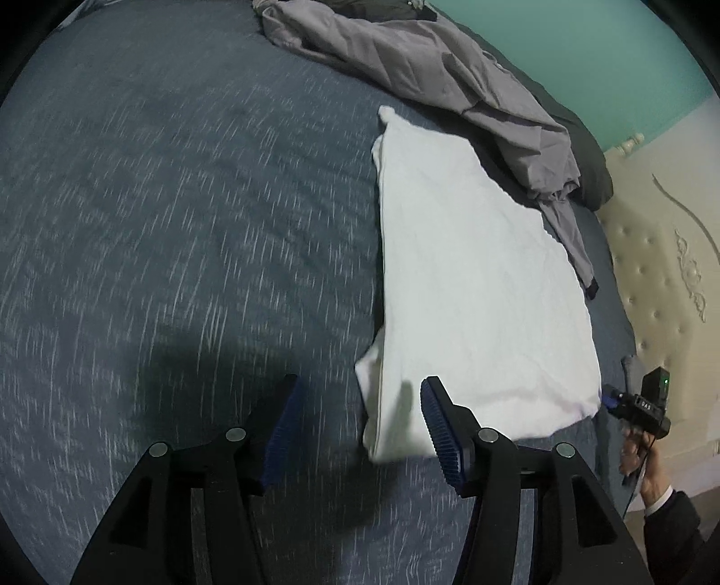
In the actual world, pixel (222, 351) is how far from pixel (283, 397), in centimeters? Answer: 4.3 centimeters.
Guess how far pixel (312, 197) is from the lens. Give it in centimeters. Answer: 17.4 centimeters.
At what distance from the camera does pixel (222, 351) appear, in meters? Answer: 0.115 meters.
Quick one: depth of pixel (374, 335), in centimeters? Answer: 16.2 centimeters.
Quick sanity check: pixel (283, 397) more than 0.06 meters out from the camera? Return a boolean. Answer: True
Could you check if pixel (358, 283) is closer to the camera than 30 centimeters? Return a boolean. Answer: True
